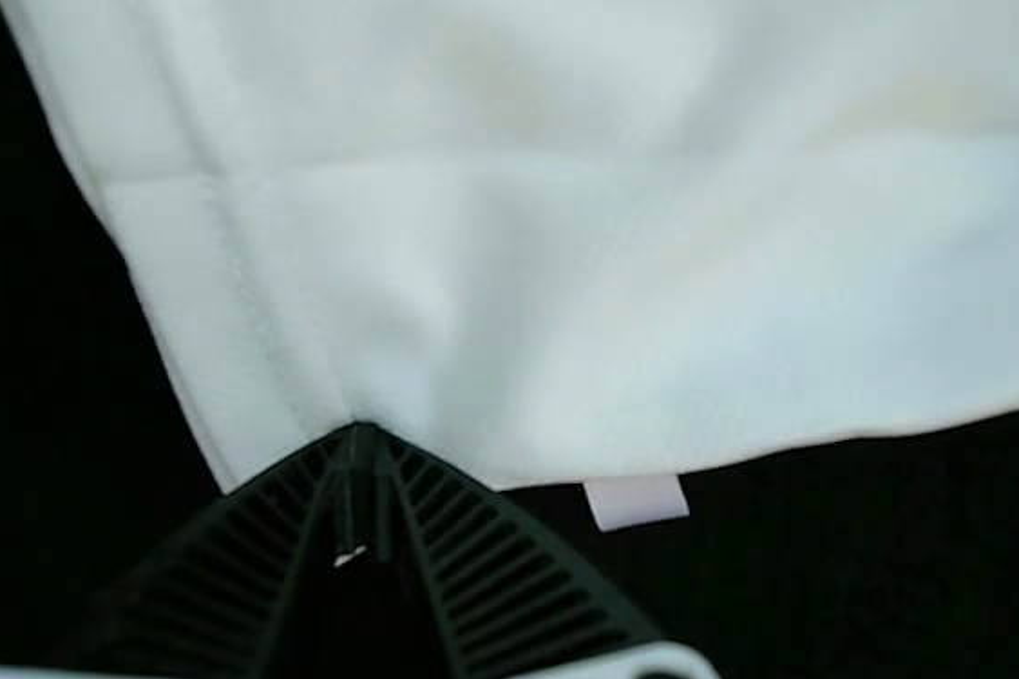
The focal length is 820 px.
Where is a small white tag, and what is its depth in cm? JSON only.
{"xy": [625, 502], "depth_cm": 15.7}
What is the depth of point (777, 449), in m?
0.154
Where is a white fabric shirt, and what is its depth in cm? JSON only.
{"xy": [599, 180], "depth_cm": 14.7}
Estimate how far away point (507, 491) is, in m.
0.162
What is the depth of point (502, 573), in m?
0.102
